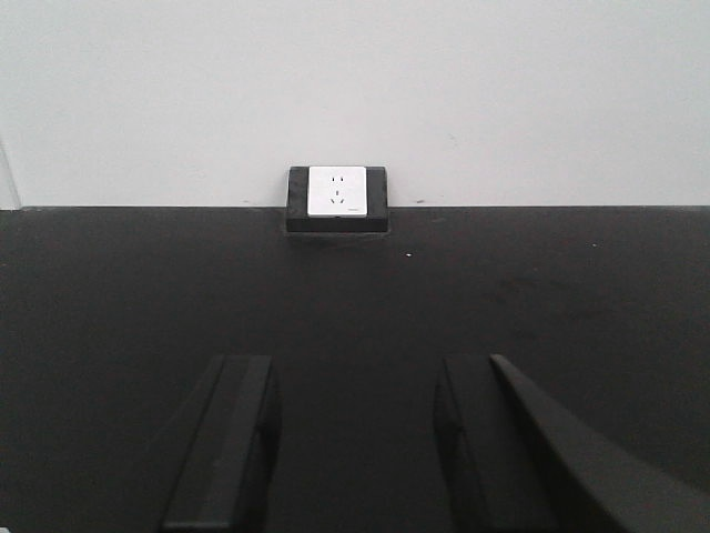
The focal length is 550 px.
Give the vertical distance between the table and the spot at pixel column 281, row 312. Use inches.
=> Its height is 0.0 in.
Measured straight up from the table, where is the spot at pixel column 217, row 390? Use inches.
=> It's 11.8 in up.
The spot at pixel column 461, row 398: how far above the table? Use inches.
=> Its height is 11.9 in.
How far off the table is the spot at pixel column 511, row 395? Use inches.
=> Its height is 11.9 in.
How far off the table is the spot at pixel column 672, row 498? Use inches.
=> It's 12.4 in up.
